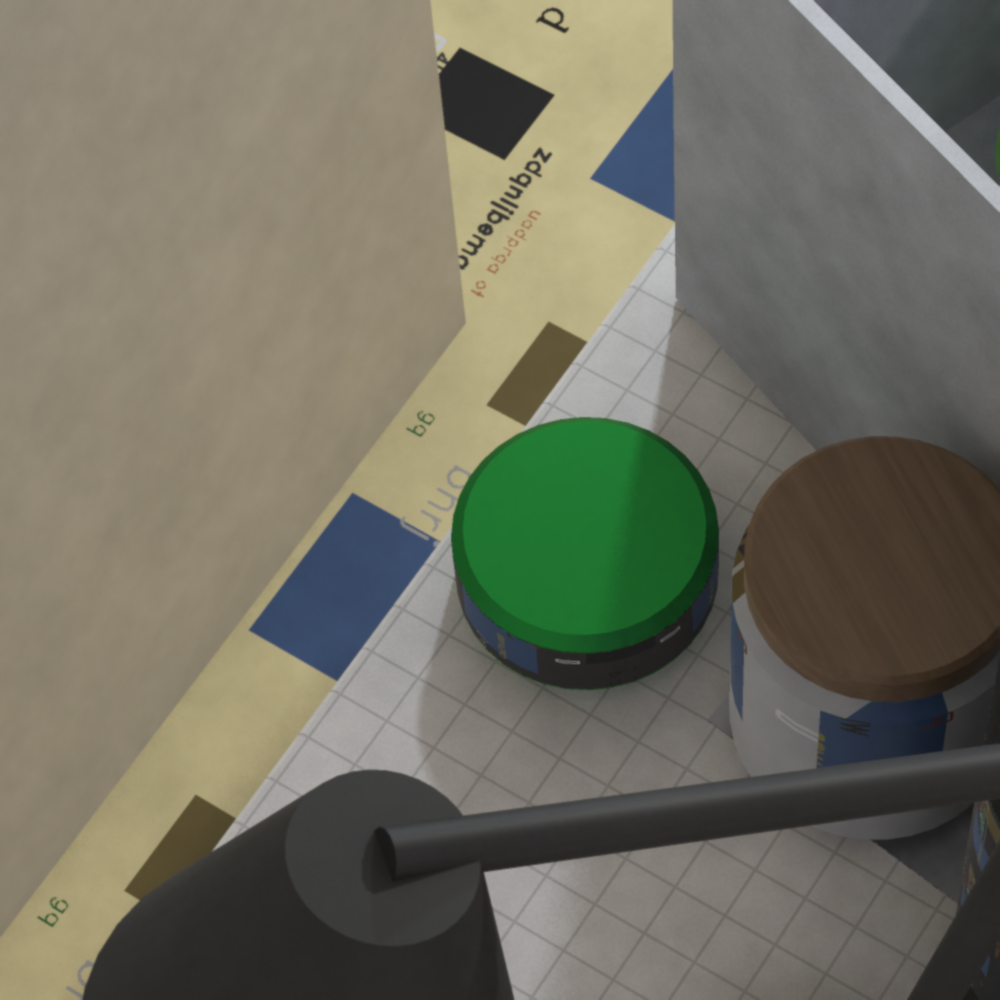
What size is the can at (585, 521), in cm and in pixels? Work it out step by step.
Physical size ≈ 8.8 cm
Opposite edges: (585, 417), (585, 689)
Size in the image = 689 - 417 = 272 px
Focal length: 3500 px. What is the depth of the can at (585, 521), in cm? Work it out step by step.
Distance from the camera = focal length * physical size / size in the image = 3500 * 8.8 / 272 = 113.2 cm
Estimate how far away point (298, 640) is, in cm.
184.7
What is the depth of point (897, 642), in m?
1.00
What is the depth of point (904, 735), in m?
1.01
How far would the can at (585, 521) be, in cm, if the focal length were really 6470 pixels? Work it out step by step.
Distance from the camera = focal length * physical size / size in the image = 6470 * 8.8 / 272 = 209.3 cm
